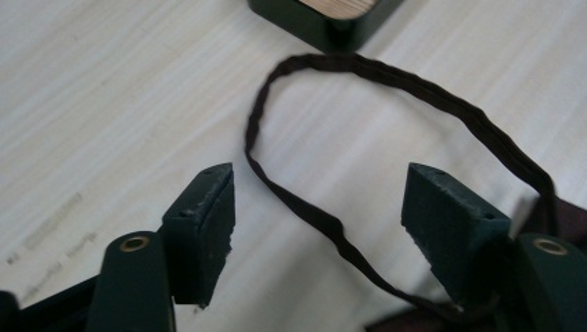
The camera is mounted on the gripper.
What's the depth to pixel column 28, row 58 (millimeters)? 214
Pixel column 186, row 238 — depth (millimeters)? 69
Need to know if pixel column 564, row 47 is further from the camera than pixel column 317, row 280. Yes.
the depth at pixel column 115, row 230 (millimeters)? 164
